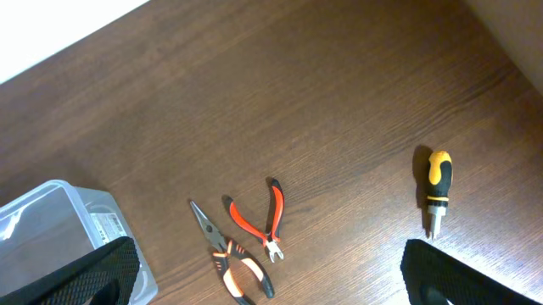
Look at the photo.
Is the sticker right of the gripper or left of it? Left
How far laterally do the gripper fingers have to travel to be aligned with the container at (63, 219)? 0.298 m to the left
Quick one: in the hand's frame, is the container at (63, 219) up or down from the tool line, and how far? 0.182 m down
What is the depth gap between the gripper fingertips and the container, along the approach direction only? Around 0.242 m
